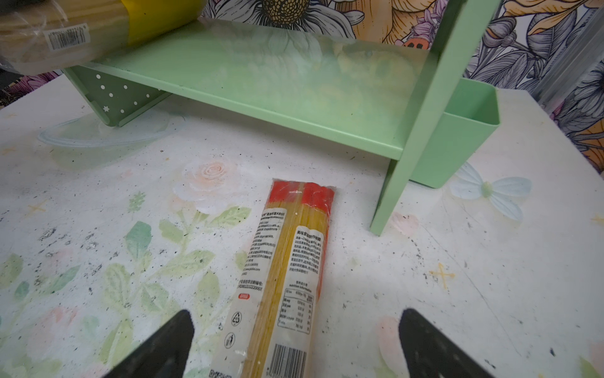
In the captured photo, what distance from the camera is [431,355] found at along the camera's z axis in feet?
0.234

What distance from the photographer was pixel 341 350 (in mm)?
196

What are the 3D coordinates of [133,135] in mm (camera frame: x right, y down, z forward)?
(-300, -112, 392)

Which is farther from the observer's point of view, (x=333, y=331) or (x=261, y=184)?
(x=261, y=184)

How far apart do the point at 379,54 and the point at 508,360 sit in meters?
0.319

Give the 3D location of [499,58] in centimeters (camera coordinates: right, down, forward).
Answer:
(42.4, -27.6, 44.2)

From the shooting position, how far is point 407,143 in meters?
0.155

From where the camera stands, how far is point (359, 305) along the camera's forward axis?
0.714 feet

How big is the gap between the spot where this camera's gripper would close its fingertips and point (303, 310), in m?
0.103

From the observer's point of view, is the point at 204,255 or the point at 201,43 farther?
the point at 201,43

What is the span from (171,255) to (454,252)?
0.333 meters

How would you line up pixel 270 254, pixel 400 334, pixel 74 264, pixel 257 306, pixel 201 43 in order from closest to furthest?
pixel 400 334, pixel 257 306, pixel 270 254, pixel 74 264, pixel 201 43

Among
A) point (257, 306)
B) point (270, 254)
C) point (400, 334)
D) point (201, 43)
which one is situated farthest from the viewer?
point (201, 43)

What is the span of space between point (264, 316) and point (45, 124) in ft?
1.876

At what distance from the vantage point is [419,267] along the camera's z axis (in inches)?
9.36

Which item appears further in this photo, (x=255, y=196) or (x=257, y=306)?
(x=255, y=196)

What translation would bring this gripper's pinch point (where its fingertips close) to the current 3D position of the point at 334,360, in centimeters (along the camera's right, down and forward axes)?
(3.7, 8.5, 9.8)

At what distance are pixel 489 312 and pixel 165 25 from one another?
0.508m

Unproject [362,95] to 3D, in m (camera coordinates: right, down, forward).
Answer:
(0.066, -0.096, 0.207)

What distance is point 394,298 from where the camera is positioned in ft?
0.720

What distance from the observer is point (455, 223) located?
10.55 inches

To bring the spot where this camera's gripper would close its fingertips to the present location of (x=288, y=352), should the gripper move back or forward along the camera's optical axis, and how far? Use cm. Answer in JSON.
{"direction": "forward", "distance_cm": 7.8}

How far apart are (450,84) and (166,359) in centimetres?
18.0

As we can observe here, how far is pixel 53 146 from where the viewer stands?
1.246 ft

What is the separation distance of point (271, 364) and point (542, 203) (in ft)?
1.267

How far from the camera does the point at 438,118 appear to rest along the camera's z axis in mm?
135

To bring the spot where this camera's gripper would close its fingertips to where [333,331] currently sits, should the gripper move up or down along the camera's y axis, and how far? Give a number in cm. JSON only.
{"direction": "down", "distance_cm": 6.8}
